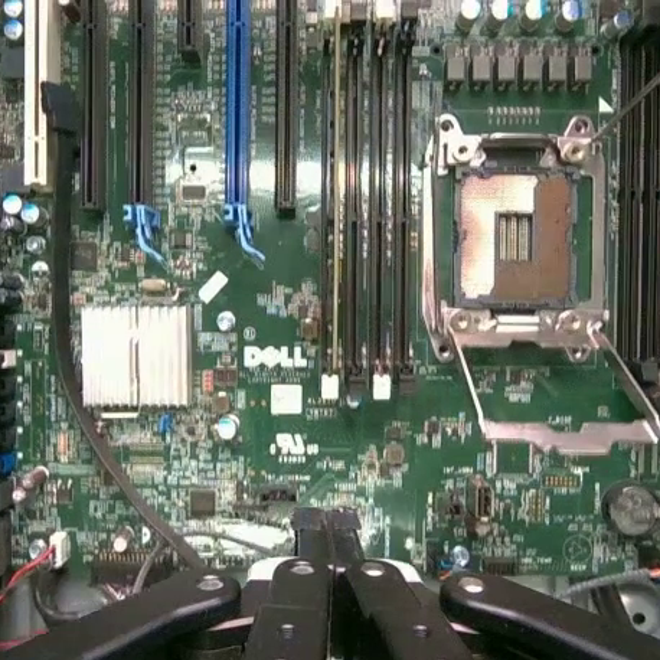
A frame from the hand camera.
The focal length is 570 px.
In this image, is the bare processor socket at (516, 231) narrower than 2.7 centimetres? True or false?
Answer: false
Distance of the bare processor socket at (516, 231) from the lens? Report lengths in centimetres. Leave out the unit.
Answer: 23.7
